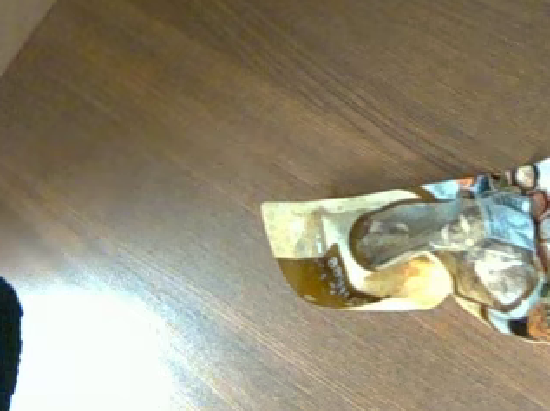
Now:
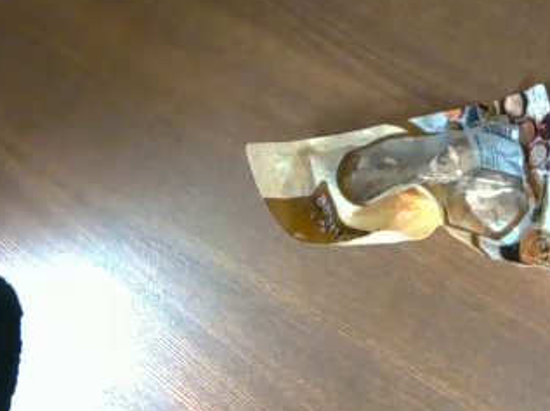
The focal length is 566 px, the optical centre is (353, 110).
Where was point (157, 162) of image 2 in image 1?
[171, 214]
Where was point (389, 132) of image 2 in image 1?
[402, 197]
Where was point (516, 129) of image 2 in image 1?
[526, 201]
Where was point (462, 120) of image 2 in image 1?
[474, 189]
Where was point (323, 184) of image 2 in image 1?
[335, 246]
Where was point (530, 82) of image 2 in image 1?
[541, 155]
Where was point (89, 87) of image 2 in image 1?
[111, 136]
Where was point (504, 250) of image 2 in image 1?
[512, 324]
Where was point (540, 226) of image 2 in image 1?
[549, 301]
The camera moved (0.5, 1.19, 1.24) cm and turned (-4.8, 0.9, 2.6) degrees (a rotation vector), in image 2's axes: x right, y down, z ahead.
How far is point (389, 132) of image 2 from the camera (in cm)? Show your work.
Match in image 1: (402, 197)
Lens distortion: small
Corrected for the turn = (402, 197) rotated by (4.8, -0.9, -2.6) degrees = (395, 147)
Parallax in y = 147 − 132 = 15 px
Pixels from centre = 147 − 110 = 37 px
Depth = (focal length × move down − pixels from centre × move ahead) / parallax = (566 × 1.19 − 37 × 1.24) / 15 = (673.54 − 45.88) / 15 = 627.66 / 15 = 41.8 cm
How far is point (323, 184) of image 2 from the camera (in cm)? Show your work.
Match in image 1: (335, 246)
Lens distortion: small
Corrected for the turn = (335, 246) rotated by (4.8, -0.9, -2.6) degrees = (331, 198)
Parallax in y = 198 − 184 = 14 px
Pixels from centre = 198 − 110 = 88 px
Depth = (focal length × move down − pixels from centre × move ahead) / parallax = (566 × 1.19 − 88 × 1.24) / 14 = (673.54 − 109.12) / 14 = 564.42 / 14 = 40.3 cm
